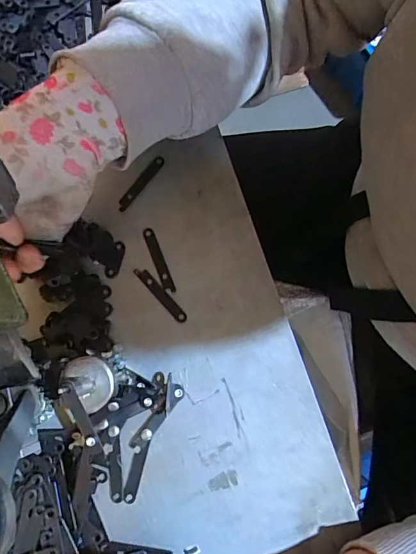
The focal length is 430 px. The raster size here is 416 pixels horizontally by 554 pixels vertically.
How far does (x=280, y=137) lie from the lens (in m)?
0.563

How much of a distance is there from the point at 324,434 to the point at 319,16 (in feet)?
0.962

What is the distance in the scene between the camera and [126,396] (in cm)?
31.6

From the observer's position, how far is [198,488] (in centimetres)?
30.6

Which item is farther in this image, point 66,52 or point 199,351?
point 199,351

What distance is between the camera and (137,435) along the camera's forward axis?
1.024ft

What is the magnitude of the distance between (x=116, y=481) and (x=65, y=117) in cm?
24.7

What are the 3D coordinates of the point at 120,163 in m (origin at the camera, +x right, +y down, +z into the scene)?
(-0.062, -0.080, 0.305)

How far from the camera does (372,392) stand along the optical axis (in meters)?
0.544

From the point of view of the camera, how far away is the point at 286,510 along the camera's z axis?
0.299m

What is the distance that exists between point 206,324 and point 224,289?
30mm

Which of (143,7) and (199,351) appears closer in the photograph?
(143,7)

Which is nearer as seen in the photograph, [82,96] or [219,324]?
[82,96]

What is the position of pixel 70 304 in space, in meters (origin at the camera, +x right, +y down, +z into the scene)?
(-0.106, 0.021, 0.334)

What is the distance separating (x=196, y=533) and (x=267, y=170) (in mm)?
412

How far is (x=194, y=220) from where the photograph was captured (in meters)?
0.338

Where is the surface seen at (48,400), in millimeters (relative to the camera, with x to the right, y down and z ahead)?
(-120, 93, 325)

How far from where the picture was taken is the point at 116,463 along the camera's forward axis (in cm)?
31.0

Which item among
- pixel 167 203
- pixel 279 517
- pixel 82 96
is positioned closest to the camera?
pixel 82 96

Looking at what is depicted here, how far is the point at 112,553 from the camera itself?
0.299m

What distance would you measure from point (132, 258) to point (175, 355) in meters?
0.081

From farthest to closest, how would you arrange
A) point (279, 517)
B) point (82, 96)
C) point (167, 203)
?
point (167, 203) → point (279, 517) → point (82, 96)

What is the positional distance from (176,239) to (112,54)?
134 millimetres
